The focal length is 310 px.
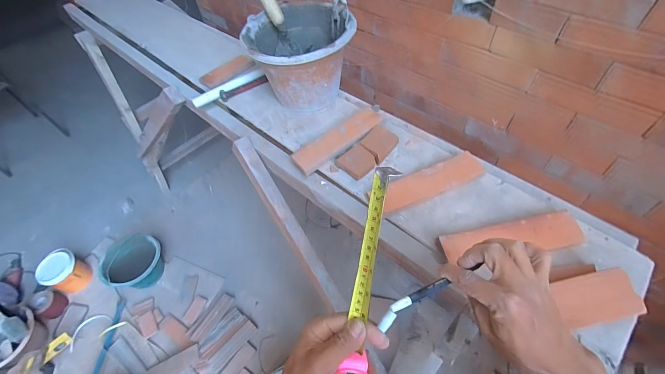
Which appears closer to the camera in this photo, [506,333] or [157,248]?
[506,333]

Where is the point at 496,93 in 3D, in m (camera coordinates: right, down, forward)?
(0.421, -0.238, 0.798)

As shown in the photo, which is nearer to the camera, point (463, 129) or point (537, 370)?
point (537, 370)

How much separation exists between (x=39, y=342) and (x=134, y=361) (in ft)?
1.490

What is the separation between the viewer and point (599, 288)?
433 mm

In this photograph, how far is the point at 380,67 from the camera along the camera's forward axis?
1.024 m

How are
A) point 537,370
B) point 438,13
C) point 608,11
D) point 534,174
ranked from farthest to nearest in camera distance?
point 534,174, point 438,13, point 608,11, point 537,370

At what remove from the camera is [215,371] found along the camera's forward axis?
1306 millimetres

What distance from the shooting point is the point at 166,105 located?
3.045 feet

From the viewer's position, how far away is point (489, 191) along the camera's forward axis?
58.3 centimetres

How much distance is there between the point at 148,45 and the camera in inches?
40.93

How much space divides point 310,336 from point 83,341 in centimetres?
167.3

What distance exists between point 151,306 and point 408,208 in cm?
143.8

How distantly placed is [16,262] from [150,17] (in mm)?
1526

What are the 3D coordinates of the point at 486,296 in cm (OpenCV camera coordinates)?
(15.2, 10.8, 30.8)

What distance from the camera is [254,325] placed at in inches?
55.53

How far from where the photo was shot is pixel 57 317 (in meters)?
1.436

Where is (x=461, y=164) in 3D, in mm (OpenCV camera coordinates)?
(251, -44, 606)

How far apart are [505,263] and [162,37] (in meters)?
1.216

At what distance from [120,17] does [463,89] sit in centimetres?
126.6

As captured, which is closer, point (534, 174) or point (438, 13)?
point (438, 13)

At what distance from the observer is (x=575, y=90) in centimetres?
66.9

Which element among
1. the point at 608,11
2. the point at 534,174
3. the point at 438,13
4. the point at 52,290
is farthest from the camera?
the point at 52,290
